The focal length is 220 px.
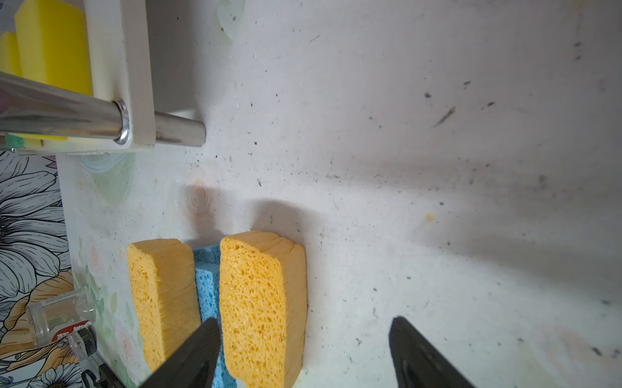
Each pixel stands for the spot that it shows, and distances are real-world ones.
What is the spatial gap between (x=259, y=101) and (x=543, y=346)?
0.718ft

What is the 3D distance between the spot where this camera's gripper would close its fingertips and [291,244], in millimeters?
72

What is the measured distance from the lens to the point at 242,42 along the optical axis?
176mm

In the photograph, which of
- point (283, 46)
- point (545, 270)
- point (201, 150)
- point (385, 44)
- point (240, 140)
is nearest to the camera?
point (545, 270)

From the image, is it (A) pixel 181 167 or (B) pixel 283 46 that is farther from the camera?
(A) pixel 181 167

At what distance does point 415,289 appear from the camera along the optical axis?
0.426ft

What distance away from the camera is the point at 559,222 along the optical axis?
96mm

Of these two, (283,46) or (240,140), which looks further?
(240,140)

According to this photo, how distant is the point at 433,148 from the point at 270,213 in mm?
123

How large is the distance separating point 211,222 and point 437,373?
8.38 inches

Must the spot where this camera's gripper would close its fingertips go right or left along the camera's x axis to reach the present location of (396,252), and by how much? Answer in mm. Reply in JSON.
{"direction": "right", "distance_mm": 57}

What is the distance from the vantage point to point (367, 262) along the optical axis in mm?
143

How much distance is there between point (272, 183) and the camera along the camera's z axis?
177 mm

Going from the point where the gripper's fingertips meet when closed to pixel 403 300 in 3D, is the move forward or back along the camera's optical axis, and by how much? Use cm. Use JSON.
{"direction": "forward", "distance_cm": 4.0}

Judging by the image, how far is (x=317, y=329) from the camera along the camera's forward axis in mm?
171

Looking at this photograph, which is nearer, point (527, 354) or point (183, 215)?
point (527, 354)

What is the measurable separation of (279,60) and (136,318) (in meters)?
0.43

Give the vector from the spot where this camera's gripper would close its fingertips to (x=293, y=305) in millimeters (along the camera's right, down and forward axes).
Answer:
(-7, 15, 59)

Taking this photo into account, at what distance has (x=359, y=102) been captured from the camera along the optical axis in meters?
0.13

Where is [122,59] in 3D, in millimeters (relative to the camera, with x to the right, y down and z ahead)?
(-124, -93, 148)

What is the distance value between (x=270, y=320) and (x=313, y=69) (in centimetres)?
16.5

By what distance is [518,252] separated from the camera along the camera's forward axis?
0.341 feet

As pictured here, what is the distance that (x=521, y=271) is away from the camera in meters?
0.10

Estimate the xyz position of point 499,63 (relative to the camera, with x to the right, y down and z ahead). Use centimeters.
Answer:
(8.9, -6.2, 10.0)

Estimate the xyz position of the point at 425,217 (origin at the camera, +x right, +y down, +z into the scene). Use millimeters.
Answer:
(68, 6, 123)

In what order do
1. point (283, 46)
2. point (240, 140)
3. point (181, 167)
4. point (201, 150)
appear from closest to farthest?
point (283, 46) → point (240, 140) → point (201, 150) → point (181, 167)
